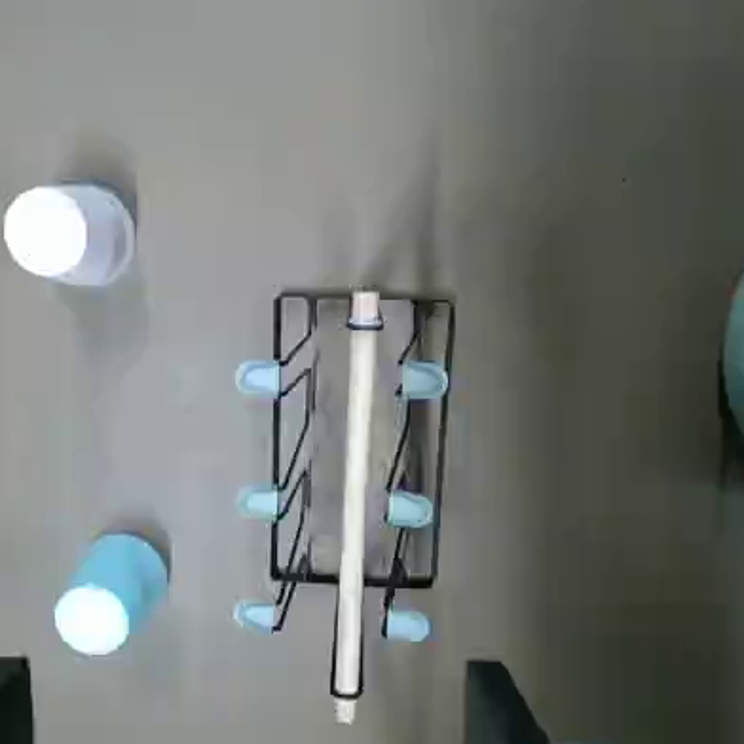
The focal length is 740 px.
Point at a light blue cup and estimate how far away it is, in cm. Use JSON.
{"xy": [114, 593], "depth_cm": 52.9}
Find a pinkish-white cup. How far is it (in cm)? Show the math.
Pixel: (71, 234)
Opposite edges: (70, 183), (70, 285)
Apparent size = 285 - 183 = 102 px
True size ≈ 6.9 cm
Distance = focal length * true size / apparent size = 740 * 6.9 / 102 = 50.1 cm
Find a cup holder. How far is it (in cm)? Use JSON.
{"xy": [355, 460], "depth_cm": 39.9}
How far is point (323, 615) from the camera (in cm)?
61.4
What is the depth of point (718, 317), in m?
0.54
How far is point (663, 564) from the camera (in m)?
0.58
